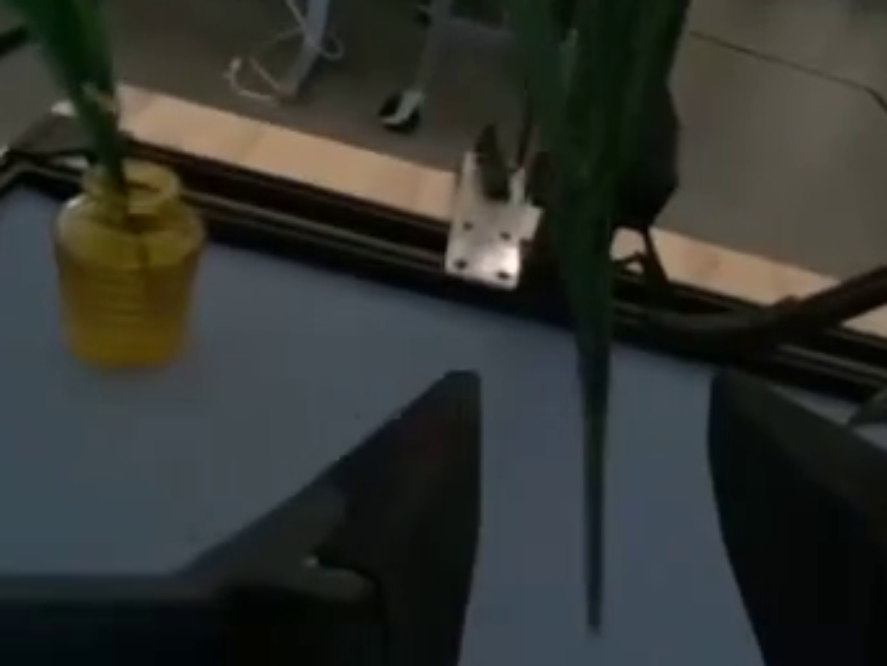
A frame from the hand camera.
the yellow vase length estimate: 11.0 centimeters
